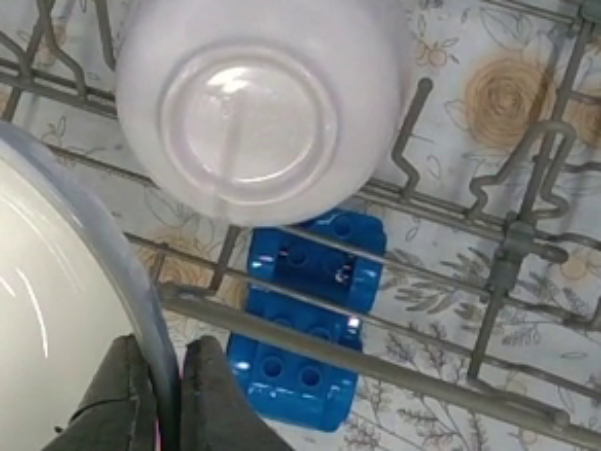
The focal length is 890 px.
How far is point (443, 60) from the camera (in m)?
0.402
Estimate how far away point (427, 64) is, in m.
0.403
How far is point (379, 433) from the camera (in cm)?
39.8
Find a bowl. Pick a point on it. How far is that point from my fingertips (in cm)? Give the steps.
Where the fingertips would meet: at (170, 357), depth ≈ 14.9 cm
Bowl: at (260, 91), depth ≈ 29.1 cm
Forward = object depth − fingertip depth = 29.1 − 14.9 = 14.2 cm
Right of the fingertips ≈ 2.9 cm
Down from the fingertips ≈ -6.9 cm
Straight-line distance = √(forward² + right² + down²) = √(14.2² + 2.9² + (-6.9)²) = 16.1 cm
